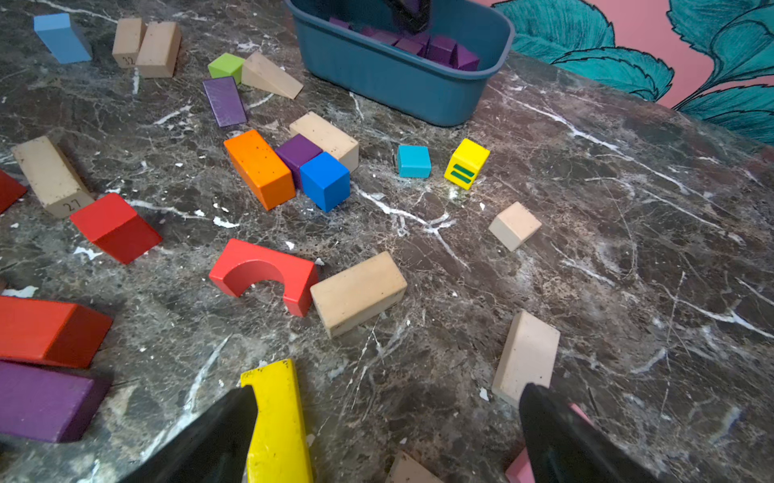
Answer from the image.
What's the offset between my fingertips and the orange block located at (259, 165), per axis of my own frame in centimetres? Reply in plain English.
=> 10.3 cm to the left, 4.6 cm up and 16.4 cm forward in the gripper frame.
What's the offset between my fingertips and the purple cube located at (299, 149), per axis of my own frame in centimetres? Reply in plain English.
=> 7.5 cm to the left, 5.4 cm up and 18.3 cm forward in the gripper frame.
What's the offset between my fingertips and the yellow bar located at (278, 457), per axis of my own frame in centimetres? Reply in plain English.
=> 5.7 cm to the left, 7.0 cm down and 2.0 cm forward in the gripper frame.
What's the offset between my fingertips and the blue cube located at (323, 173), per axis of my own frame in centimetres? Reply in plain English.
=> 5.1 cm to the left, 3.9 cm up and 16.4 cm forward in the gripper frame.
